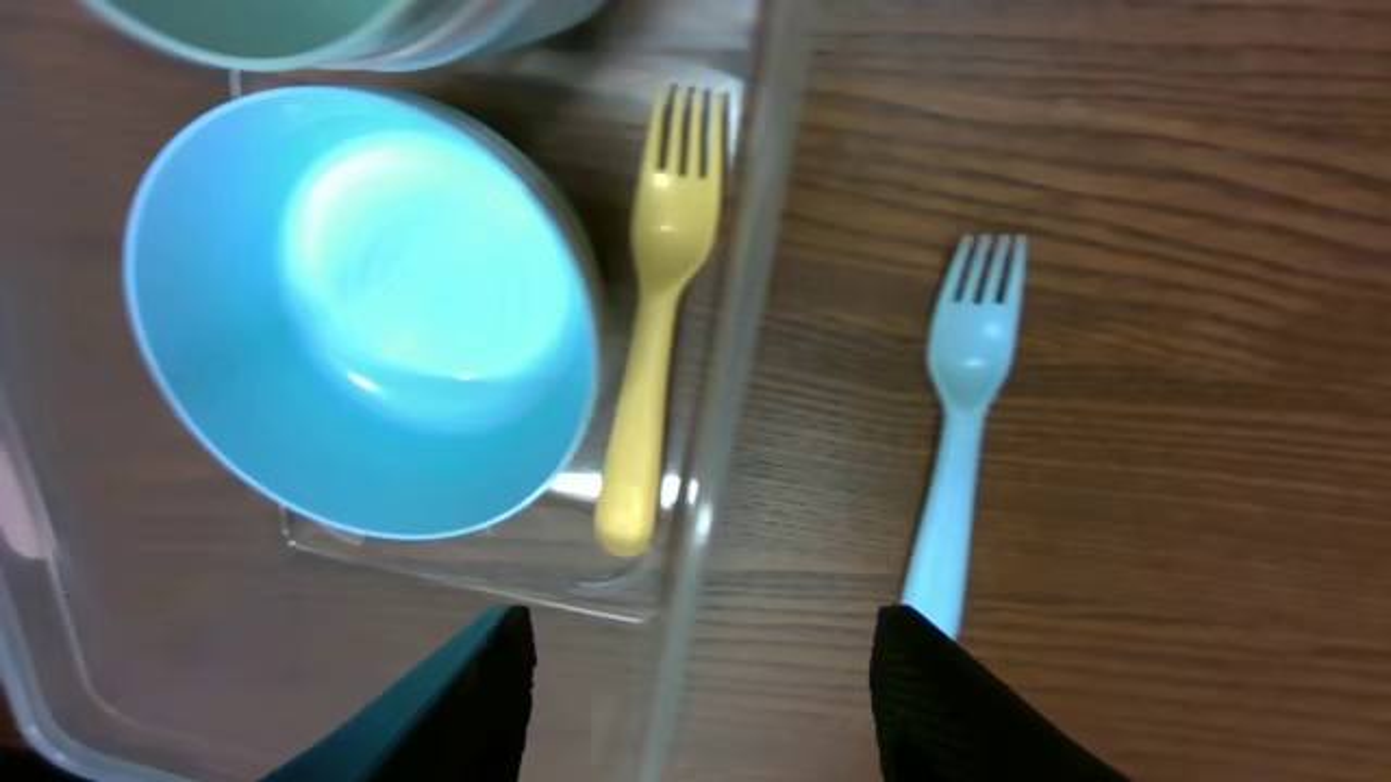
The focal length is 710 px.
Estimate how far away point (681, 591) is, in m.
0.275
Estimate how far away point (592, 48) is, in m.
0.200
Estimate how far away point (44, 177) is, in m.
0.241
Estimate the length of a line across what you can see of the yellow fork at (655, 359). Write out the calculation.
Physical size: about 15.7 cm
Opposite edges: (628, 554), (694, 87)
Size in the image = sqrt((694 - 628)^2 + (554 - 87)^2) = 472 px
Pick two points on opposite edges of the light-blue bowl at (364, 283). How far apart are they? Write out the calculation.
Physical size: about 11.7 cm
Opposite edges: (131, 312), (598, 312)
Size in the image = 598 - 131 = 467 px
